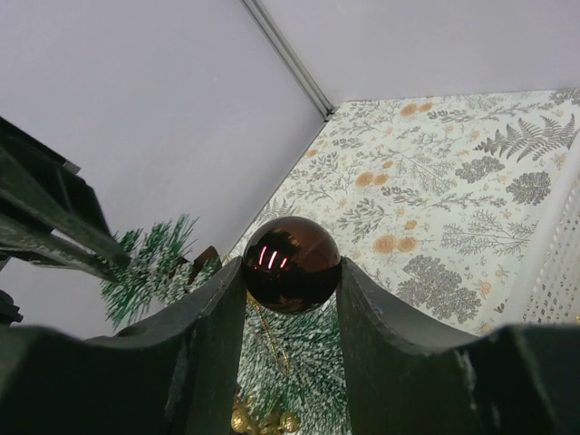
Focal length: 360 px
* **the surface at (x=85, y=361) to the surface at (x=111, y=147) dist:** 0.811 m.
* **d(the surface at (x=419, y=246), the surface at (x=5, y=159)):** 0.528 m.
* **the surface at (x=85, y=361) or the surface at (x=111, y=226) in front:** The surface at (x=85, y=361).
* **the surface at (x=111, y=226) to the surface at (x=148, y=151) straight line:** 0.182 m.
